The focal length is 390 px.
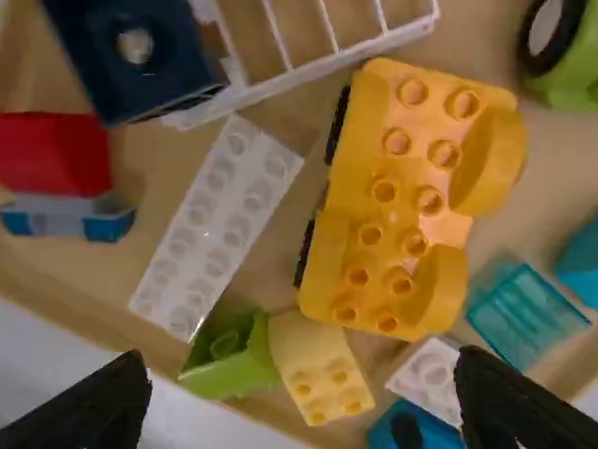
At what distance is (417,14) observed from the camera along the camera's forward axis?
13.0 cm

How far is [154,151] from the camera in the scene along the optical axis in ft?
0.514

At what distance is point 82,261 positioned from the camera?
0.176 metres

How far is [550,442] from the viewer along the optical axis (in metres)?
0.060

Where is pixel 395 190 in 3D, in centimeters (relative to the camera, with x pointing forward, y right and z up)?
(12.4, 3.1, 1.1)

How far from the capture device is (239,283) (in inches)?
6.79

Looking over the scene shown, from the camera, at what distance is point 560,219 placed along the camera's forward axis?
0.152 meters

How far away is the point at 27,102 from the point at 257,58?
96 millimetres

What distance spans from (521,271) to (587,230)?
2.9 centimetres

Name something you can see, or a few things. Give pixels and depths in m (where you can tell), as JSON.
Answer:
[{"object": "see-through teal block", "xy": [524, 309]}, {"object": "dark blue block", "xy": [126, 47], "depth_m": 0.097}, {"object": "small white block", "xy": [432, 380], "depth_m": 0.171}, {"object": "green block", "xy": [238, 359], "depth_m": 0.152}, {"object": "red block", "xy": [45, 151], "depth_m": 0.130}, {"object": "yellow car block", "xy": [386, 200], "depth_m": 0.126}]

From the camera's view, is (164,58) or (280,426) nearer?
(164,58)

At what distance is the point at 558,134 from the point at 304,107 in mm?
95

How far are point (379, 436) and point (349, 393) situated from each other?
0.140 ft

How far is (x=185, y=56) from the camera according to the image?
98 millimetres

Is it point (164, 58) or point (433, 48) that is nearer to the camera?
point (164, 58)

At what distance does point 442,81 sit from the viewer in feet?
0.389

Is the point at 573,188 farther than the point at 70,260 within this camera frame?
No

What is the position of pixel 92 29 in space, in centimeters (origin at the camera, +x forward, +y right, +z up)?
(9.6, -5.2, 4.9)
